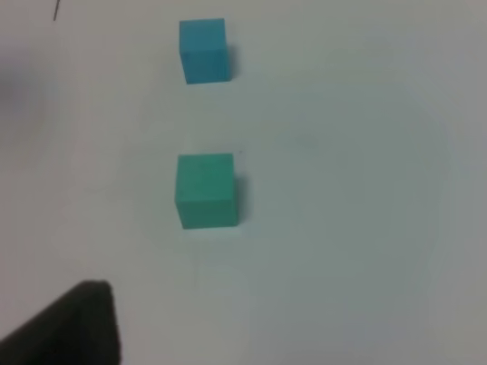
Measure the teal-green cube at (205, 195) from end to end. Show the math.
Actual span ≈ 5.4 cm
Edge pixels: (203, 154), (207, 227)
Span in the image = sqrt((207 - 203)^2 + (227 - 154)^2) = 73 px
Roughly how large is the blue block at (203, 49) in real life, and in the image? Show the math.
Actual span ≈ 5.4 cm
Edge pixels: (201, 20), (206, 81)
Span in the image = sqrt((206 - 201)^2 + (81 - 20)^2) = 61 px
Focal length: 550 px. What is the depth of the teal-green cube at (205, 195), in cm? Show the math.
Distance from the camera = focal length * actual span / span in the image = 550 * 5.4 / 73 = 40.7 cm
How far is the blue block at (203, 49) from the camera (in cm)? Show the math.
Distance from the camera = focal length * actual span / span in the image = 550 * 5.4 / 61 = 48.7 cm
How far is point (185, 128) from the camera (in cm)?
47.5
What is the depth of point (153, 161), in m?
0.451
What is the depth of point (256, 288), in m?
0.383
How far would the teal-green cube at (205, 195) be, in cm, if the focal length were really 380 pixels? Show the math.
Distance from the camera = focal length * actual span / span in the image = 380 * 5.4 / 73 = 28.1 cm
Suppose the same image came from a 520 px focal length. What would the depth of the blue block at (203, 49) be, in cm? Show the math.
Distance from the camera = focal length * actual span / span in the image = 520 * 5.4 / 61 = 46.0 cm
